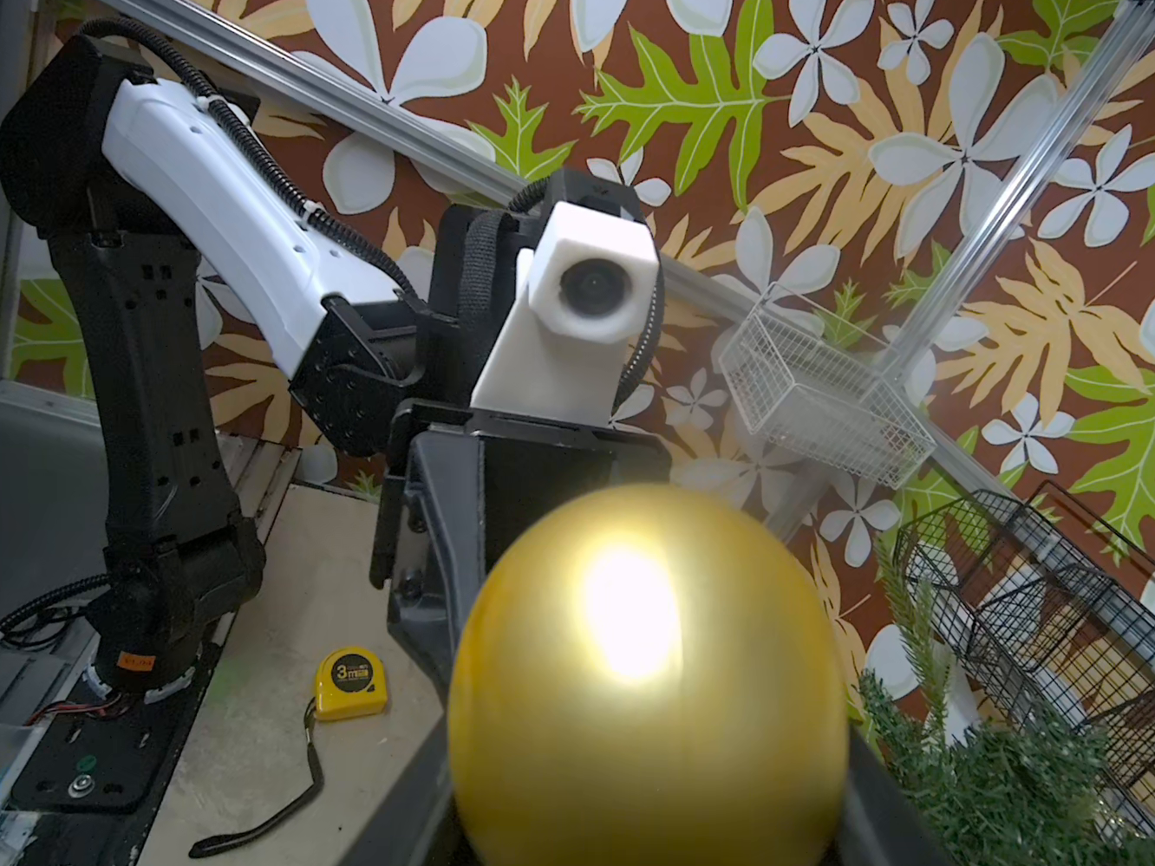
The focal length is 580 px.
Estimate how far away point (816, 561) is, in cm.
93.6
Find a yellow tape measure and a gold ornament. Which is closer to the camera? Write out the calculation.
Yellow tape measure: pixel (354, 673), depth ≈ 52.1 cm
Gold ornament: pixel (649, 716), depth ≈ 6.5 cm
Compare the depths: 6.5 < 52.1
Answer: gold ornament
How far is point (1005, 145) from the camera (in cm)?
77.7
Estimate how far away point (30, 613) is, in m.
0.449
